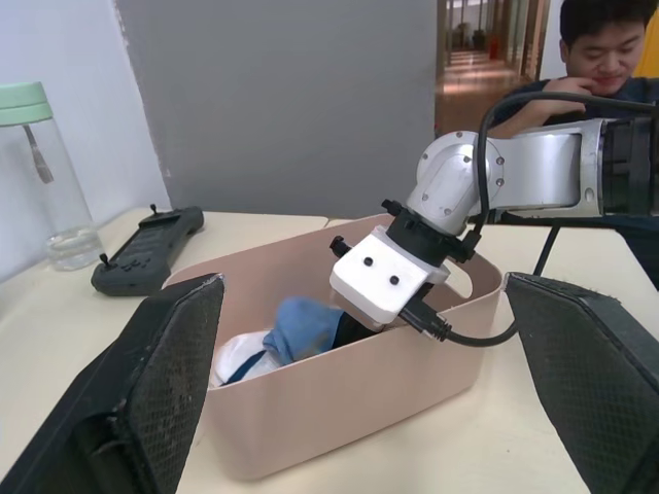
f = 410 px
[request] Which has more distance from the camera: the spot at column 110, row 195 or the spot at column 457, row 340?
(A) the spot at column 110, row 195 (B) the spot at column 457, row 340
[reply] (A) the spot at column 110, row 195
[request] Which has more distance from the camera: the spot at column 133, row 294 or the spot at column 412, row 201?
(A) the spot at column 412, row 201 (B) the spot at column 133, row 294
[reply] (B) the spot at column 133, row 294
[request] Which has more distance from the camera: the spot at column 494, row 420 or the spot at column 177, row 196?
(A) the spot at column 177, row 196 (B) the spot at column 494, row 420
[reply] (A) the spot at column 177, row 196
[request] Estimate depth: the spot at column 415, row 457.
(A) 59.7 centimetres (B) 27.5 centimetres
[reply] (B) 27.5 centimetres
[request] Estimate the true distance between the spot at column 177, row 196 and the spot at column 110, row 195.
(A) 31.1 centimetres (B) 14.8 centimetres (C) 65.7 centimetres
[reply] (B) 14.8 centimetres
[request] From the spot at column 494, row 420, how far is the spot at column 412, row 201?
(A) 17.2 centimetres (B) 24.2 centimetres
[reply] (A) 17.2 centimetres
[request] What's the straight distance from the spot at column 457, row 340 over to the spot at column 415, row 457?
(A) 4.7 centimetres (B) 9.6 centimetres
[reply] (B) 9.6 centimetres
